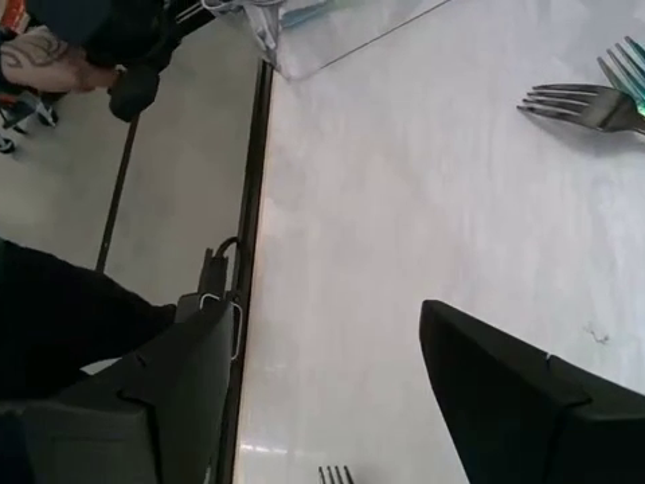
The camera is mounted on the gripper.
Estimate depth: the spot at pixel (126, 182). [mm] 2302 mm
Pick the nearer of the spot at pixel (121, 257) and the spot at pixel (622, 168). the spot at pixel (622, 168)
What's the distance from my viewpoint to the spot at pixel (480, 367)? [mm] 81 mm
